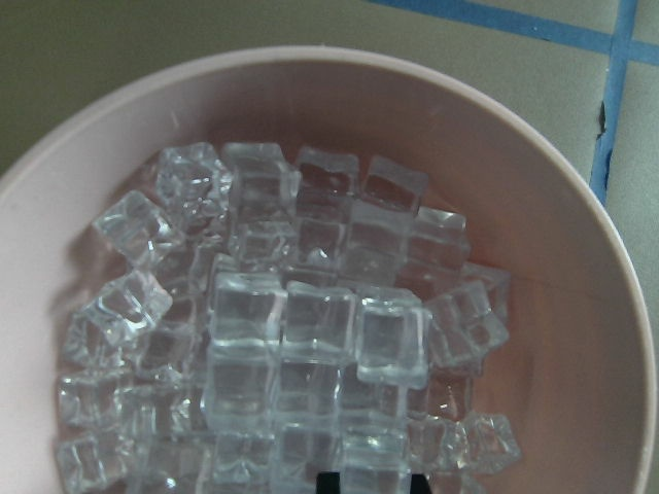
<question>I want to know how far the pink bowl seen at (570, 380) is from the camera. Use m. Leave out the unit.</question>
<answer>0.165</answer>
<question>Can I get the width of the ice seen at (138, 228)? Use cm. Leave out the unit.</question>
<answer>2.2</answer>
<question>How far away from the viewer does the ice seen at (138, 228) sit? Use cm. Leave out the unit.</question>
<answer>15.8</answer>
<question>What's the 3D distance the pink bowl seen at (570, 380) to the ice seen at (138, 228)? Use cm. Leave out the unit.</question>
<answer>15.6</answer>
